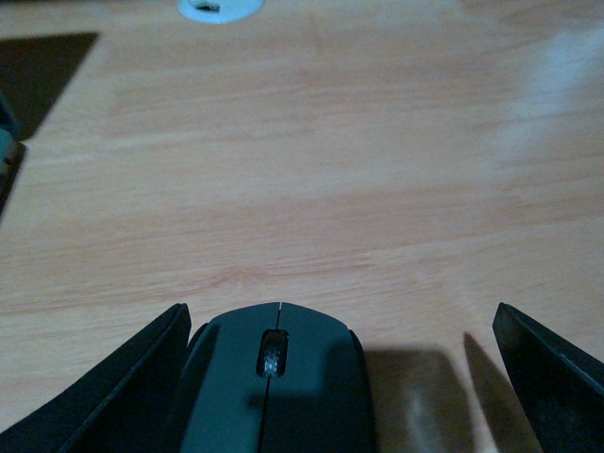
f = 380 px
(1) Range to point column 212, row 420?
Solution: 98 mm
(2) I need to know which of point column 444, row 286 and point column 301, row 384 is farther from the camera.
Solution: Point column 444, row 286
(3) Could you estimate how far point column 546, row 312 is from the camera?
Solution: 143 mm
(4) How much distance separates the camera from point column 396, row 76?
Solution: 231 mm
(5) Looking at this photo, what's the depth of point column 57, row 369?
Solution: 134 mm
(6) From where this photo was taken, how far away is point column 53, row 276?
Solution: 155 mm
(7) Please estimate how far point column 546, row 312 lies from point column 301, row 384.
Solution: 102 mm
